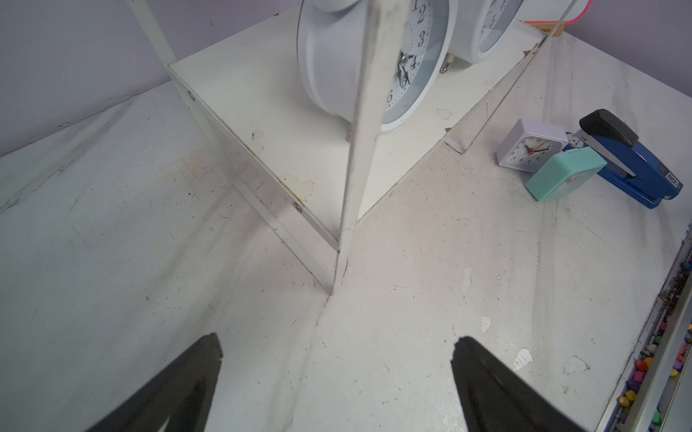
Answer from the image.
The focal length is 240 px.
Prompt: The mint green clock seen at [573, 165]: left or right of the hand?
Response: From what I can see, right.

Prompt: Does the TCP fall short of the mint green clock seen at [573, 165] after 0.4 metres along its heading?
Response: No.

